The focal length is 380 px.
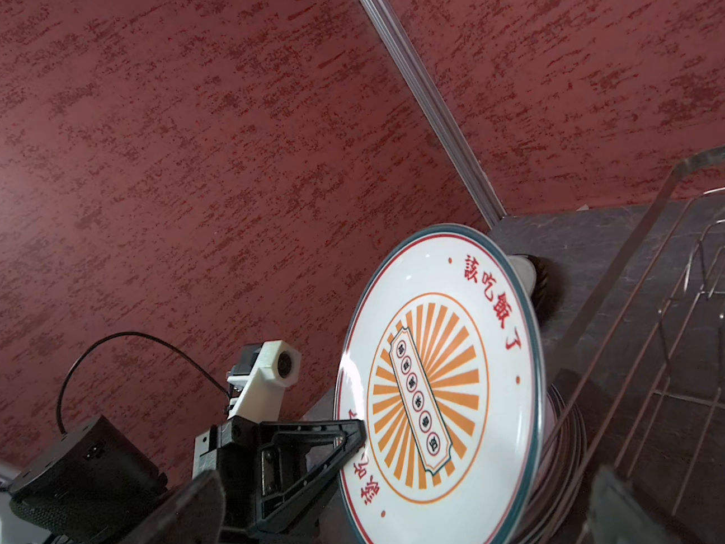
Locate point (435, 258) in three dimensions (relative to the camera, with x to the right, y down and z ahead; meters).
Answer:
(0.046, -0.008, 0.231)

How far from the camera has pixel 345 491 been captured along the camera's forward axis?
0.246 m

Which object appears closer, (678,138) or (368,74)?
(678,138)

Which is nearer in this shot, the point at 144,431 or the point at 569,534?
the point at 569,534

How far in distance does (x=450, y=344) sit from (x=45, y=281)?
2.173 feet

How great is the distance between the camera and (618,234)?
19.16 inches

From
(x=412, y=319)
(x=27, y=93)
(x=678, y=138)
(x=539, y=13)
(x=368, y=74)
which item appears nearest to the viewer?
(x=412, y=319)

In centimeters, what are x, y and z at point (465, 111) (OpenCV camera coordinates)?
(20.9, -30.0, 73.7)

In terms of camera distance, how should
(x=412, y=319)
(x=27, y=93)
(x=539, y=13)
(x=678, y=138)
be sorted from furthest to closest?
1. (x=27, y=93)
2. (x=539, y=13)
3. (x=678, y=138)
4. (x=412, y=319)

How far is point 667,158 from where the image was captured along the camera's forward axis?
0.466 metres

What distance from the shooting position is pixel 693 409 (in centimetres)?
26.1

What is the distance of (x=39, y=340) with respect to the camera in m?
0.622

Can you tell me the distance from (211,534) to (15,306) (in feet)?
2.278

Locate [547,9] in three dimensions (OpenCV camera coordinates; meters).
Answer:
(0.246, -0.323, 0.476)

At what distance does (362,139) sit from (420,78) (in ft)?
0.552

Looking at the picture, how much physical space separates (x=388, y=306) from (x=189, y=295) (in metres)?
0.511

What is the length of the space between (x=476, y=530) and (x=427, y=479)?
46 millimetres

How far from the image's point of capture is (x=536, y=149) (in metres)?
0.644

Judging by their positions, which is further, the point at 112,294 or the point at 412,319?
the point at 112,294

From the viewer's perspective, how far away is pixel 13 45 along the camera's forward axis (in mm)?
593

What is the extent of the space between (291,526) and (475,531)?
14.3 centimetres

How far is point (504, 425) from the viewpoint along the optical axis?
0.160 m

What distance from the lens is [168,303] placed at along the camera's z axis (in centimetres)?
67.0
